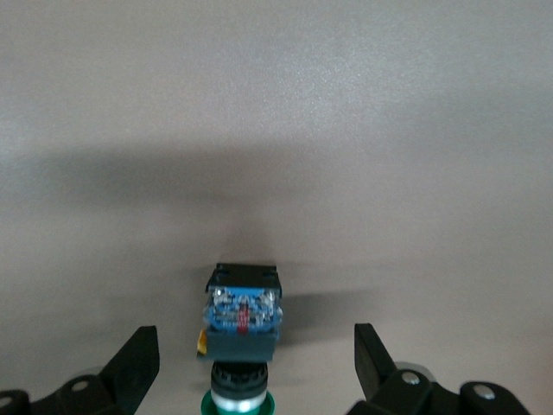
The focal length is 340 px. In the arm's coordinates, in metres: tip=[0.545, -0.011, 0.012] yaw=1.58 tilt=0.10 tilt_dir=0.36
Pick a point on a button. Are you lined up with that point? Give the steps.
Button: pixel (241, 323)
Going straight down, the gripper lands at: (256, 330)
Offset right in the image ≈ -0.006 m
Offset up in the image ≈ 0.007 m
Image right, in the arm's axes = (cos(yaw), sin(yaw)) = (cos(1.58), sin(1.58)) = (-0.009, 1.000)
Image up, in the arm's axes = (-sin(yaw), cos(yaw)) = (-1.000, -0.009)
Move = offset right · image right + offset up · image up = -0.006 · (-0.009, 1.000) + 0.007 · (-1.000, -0.009) = (-0.007, -0.006) m
New position = tip + move = (0.545, -0.011) + (-0.007, -0.006) = (0.538, -0.017) m
Length of the move = √((-0.007)² + (-0.006)²) = 0.009 m
Lined up (within 0.02 m)? 0.009 < 0.02, so yes
